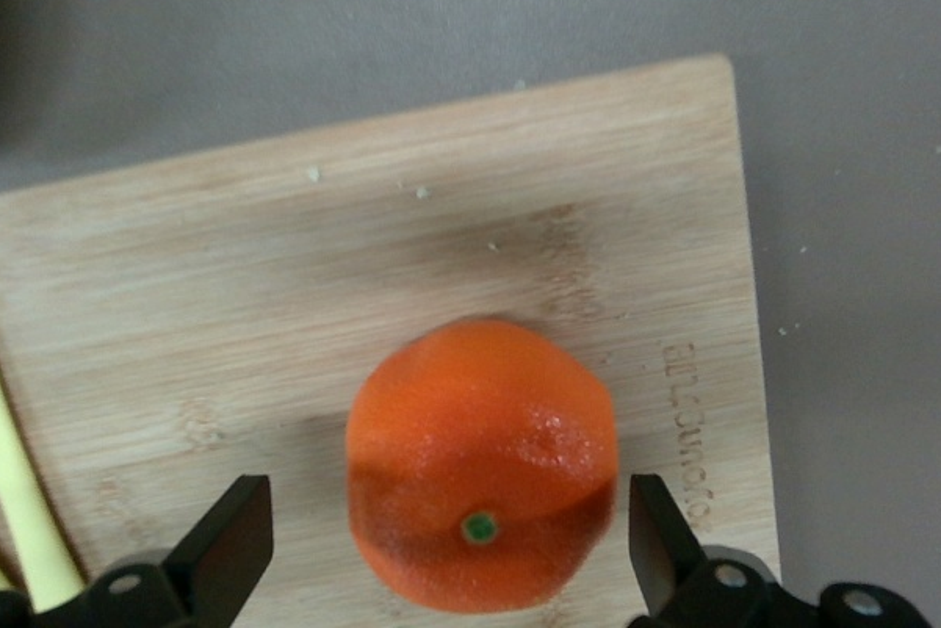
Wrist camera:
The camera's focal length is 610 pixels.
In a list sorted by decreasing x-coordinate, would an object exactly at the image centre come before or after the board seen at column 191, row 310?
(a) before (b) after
a

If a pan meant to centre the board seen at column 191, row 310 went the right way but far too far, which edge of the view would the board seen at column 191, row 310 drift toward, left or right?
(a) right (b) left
a

